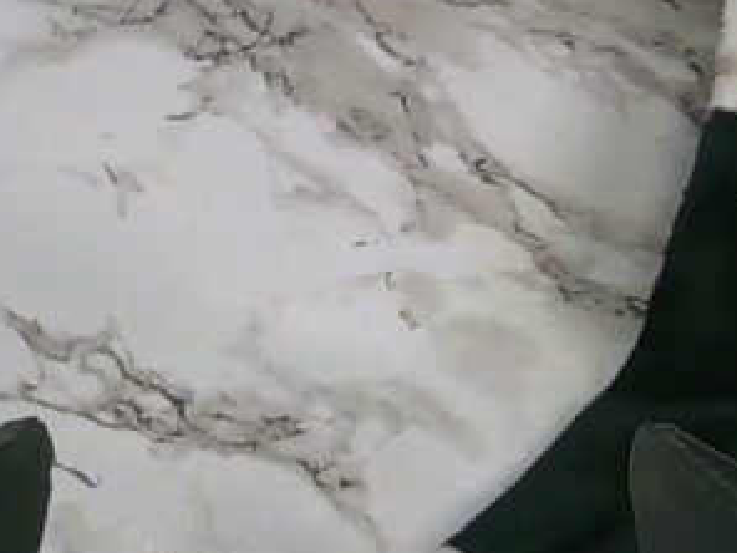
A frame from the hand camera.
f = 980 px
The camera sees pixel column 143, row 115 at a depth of 285 mm.
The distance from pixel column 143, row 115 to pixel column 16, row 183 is 40 mm.
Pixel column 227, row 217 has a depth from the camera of 270 mm.
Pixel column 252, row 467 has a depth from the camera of 236 mm.
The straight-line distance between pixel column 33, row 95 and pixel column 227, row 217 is 71 mm.
